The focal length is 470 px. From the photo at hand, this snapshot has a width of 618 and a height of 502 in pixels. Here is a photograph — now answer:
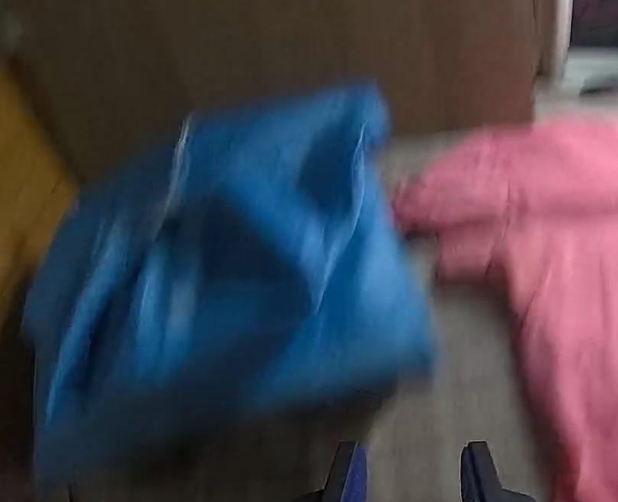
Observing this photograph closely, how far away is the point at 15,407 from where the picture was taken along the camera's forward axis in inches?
15.68

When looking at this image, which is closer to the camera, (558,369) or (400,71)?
(558,369)

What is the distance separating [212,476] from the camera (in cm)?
32.3

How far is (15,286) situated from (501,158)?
1.813 ft

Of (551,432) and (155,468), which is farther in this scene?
(155,468)

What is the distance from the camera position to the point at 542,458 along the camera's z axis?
10.30 inches

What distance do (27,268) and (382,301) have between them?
452 mm

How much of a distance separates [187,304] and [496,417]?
0.218m

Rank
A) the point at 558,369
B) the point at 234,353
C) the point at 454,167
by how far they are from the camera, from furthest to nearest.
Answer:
1. the point at 454,167
2. the point at 558,369
3. the point at 234,353

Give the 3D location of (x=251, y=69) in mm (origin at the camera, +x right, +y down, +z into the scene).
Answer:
(-71, -199, 491)

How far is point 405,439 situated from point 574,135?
39.4cm

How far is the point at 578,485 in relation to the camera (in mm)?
240

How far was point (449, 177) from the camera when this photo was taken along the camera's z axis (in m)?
0.445

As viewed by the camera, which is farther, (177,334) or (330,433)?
(330,433)

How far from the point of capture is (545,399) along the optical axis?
288 mm

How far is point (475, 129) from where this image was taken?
49.7cm

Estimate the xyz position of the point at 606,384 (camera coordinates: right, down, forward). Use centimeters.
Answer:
(21.2, 9.2, 27.9)

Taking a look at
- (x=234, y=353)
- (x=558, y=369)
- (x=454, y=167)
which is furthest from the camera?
(x=454, y=167)

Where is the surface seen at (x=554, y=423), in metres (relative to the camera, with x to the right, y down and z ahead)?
(0.166, 0.117, 0.274)

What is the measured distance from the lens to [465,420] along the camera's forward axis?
0.297m

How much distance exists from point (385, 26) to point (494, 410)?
0.381 meters

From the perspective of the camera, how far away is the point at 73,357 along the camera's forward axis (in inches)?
10.48

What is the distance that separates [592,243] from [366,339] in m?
0.261
